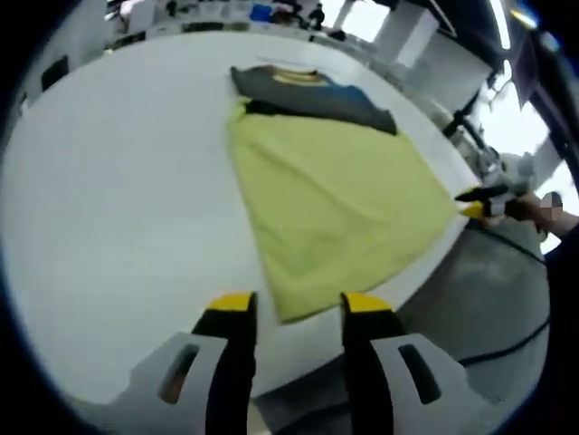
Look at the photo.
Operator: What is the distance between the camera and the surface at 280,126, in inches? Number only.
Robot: 8.6
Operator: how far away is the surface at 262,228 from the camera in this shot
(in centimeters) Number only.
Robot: 15.0
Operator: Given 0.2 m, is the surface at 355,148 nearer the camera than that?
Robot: no
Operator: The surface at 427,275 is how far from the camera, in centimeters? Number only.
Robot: 18.2
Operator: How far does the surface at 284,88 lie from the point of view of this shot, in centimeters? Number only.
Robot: 28.4
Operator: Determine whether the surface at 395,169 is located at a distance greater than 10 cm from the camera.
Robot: yes
